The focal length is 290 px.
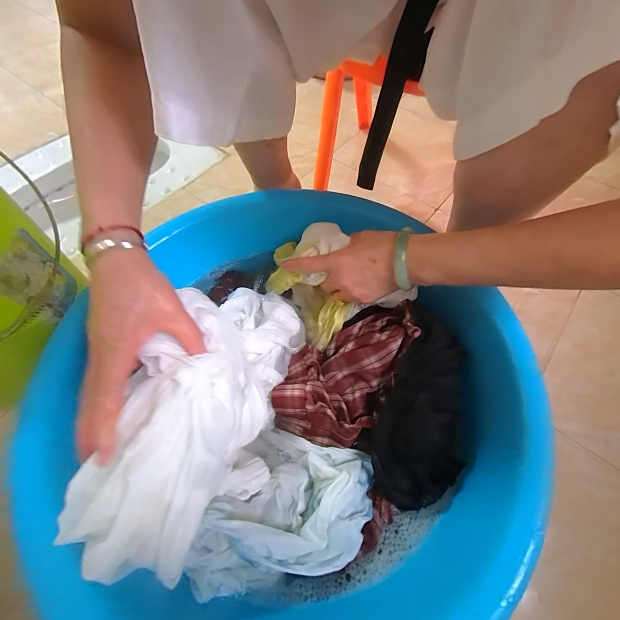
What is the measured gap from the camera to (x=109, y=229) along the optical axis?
0.234m

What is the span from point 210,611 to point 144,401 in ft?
0.646

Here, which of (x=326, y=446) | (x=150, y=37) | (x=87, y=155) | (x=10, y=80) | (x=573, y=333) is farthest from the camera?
(x=10, y=80)

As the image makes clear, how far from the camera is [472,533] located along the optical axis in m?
0.253

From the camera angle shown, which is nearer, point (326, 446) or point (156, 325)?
point (156, 325)

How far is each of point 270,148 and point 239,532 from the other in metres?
0.434

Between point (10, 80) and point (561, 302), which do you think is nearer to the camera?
point (561, 302)

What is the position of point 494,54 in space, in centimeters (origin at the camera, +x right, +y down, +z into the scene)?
(11.2, -15.5, 17.7)

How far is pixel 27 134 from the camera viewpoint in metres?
0.808

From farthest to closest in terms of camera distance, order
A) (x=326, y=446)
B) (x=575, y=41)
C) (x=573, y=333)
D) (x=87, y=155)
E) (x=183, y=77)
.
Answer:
(x=573, y=333) → (x=326, y=446) → (x=87, y=155) → (x=183, y=77) → (x=575, y=41)

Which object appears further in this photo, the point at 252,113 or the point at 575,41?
the point at 252,113

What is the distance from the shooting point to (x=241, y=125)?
0.945ft

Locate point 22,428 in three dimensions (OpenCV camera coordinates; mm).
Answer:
(-259, 107, 263)

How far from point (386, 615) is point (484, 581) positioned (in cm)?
9.0

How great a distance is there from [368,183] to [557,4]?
0.382m

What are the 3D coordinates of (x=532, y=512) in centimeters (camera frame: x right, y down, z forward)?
(17.8, 16.2, 23.4)

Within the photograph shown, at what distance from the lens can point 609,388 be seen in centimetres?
45.6

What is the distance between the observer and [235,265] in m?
0.461

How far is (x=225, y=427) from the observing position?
250 millimetres

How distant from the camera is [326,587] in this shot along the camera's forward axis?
0.278 meters

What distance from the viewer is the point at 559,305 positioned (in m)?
0.513

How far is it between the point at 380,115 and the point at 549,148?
0.880 ft

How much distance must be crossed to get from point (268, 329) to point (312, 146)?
1.880ft
